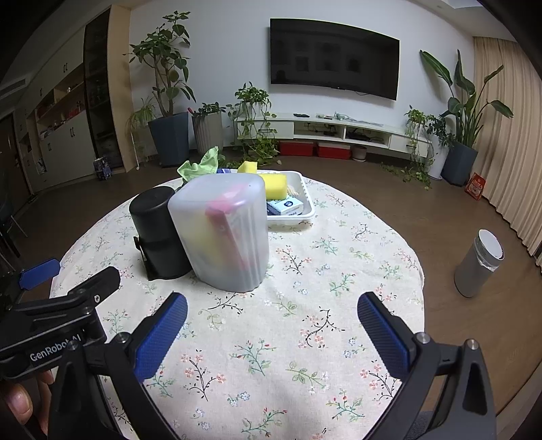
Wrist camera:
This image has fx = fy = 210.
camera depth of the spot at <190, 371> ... 17.5 centimetres
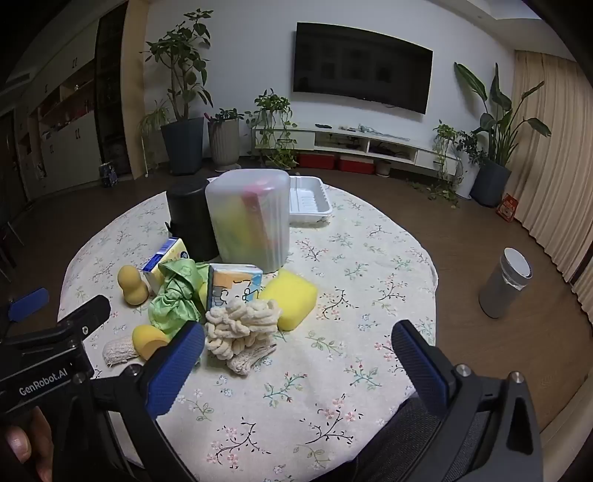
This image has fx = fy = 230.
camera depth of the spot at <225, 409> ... 17.3 centimetres
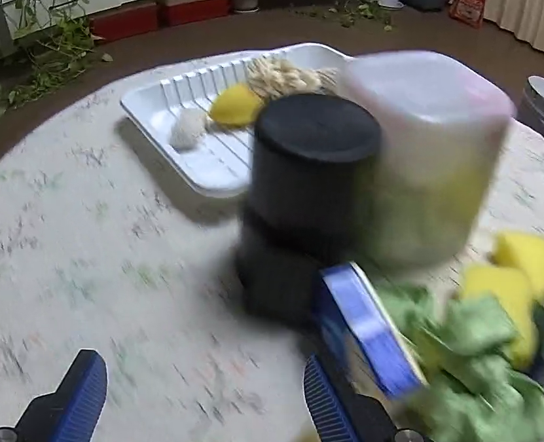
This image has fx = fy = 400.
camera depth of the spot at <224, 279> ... 26.4 centimetres
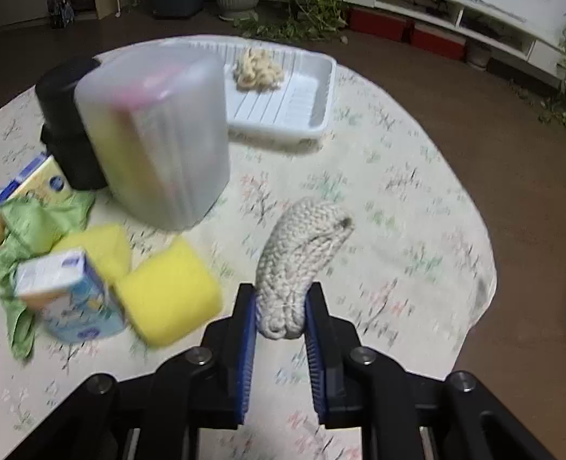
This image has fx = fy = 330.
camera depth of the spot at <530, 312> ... 74.0 centimetres
